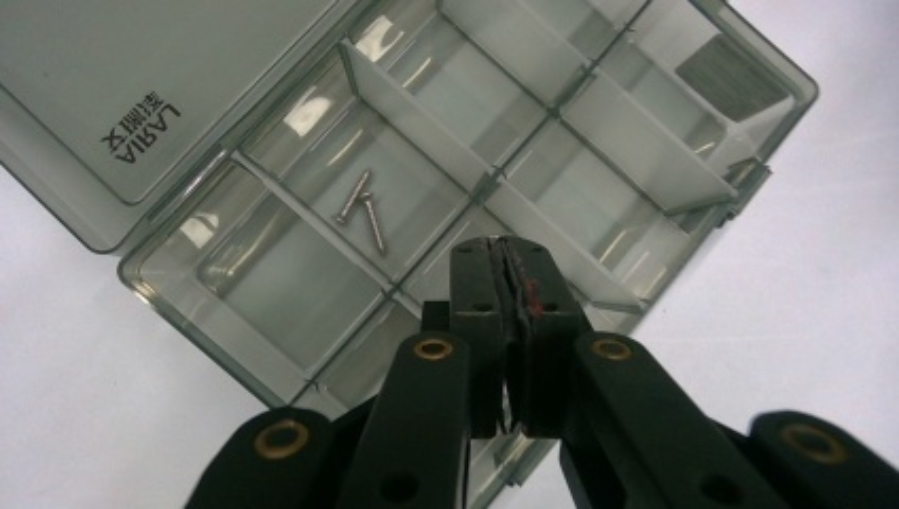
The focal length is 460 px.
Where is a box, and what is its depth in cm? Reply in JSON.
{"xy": [573, 124], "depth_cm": 18.4}
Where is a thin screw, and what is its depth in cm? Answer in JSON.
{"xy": [342, 217], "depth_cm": 17.7}
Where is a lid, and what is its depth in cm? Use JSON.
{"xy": [130, 75], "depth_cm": 16.9}
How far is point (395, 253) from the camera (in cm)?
17.9
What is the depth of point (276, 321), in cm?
17.4
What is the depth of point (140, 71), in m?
0.17
